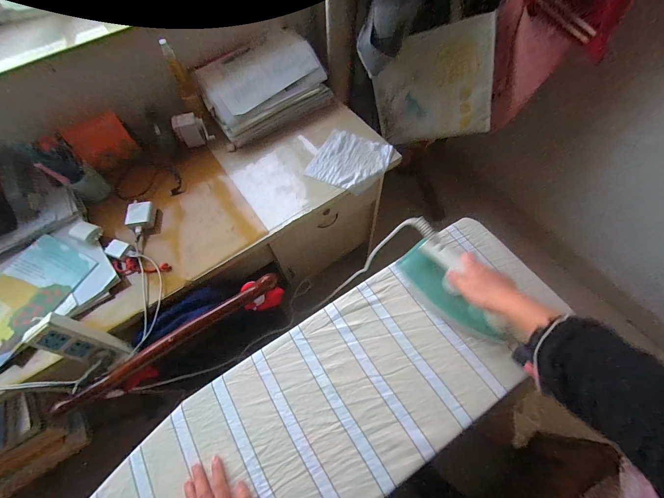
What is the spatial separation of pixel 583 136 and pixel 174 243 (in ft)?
3.907

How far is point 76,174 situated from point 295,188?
0.491 m

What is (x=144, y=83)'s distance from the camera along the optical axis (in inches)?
26.55

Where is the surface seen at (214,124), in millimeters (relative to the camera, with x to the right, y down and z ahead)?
(-302, -320, 745)

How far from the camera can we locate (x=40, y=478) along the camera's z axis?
73.0 cm

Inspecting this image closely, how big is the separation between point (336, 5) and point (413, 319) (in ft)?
2.495

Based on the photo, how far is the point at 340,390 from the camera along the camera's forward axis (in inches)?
20.55

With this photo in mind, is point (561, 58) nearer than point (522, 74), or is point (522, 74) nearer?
point (561, 58)

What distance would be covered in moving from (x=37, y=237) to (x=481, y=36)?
1121 mm

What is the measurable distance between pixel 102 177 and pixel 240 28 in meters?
0.487

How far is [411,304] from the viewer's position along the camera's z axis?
0.581m

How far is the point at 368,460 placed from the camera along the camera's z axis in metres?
0.473

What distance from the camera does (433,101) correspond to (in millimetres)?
871

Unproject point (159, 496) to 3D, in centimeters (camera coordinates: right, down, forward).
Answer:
(-28.7, 41.2, 48.2)

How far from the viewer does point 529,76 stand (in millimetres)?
821

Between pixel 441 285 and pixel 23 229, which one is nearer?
pixel 441 285

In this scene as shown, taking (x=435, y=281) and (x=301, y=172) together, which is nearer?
(x=435, y=281)

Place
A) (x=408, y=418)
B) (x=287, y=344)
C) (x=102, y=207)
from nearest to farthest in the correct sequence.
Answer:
1. (x=408, y=418)
2. (x=287, y=344)
3. (x=102, y=207)

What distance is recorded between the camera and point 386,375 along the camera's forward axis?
0.527m

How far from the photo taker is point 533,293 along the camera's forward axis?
583 millimetres

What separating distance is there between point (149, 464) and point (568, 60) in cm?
127.3

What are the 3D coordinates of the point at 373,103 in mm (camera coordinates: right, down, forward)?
(132, -458, 909)

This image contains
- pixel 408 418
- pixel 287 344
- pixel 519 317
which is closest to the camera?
pixel 519 317
